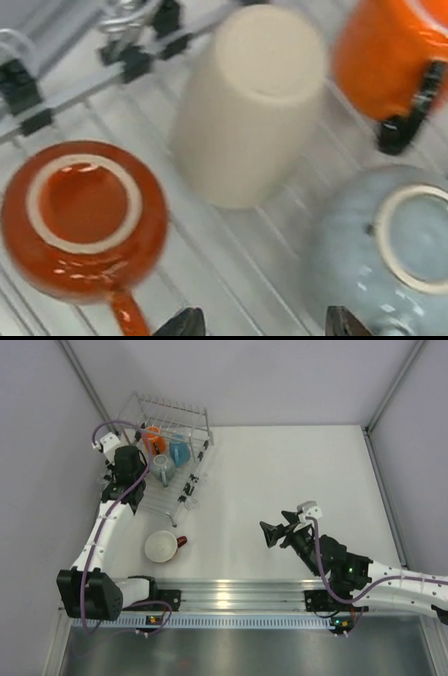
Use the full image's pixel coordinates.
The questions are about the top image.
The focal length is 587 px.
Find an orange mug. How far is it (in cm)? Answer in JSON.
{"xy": [420, 21], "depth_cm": 31.3}
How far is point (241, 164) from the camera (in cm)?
29.8
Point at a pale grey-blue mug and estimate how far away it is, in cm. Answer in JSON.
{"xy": [402, 254], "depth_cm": 27.0}
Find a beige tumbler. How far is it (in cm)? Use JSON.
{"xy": [249, 104], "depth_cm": 25.8}
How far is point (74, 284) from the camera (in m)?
0.275
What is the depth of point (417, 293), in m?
0.267
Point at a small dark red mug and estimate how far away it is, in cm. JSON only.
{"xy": [84, 218], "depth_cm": 27.2}
